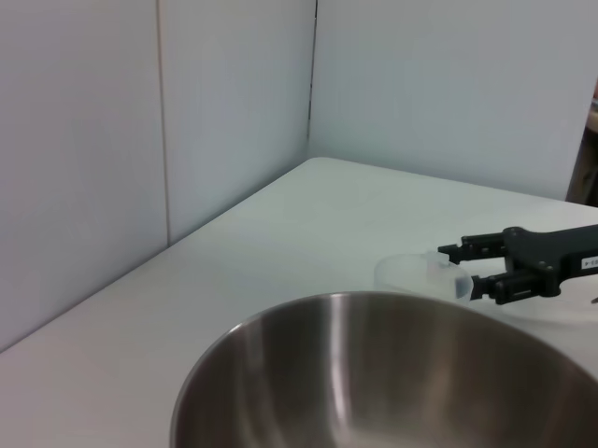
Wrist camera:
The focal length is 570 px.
- How far away does the spot at pixel column 237, row 402 sit from the point where this was shot?
- approximately 32.1 cm
- When you look at this photo, can you tell me which of the two, the spot at pixel column 221, row 81 or the spot at pixel column 434, row 399, is positioned farther away from the camera that took it?
- the spot at pixel column 221, row 81
- Is there a bowl in view?
- yep
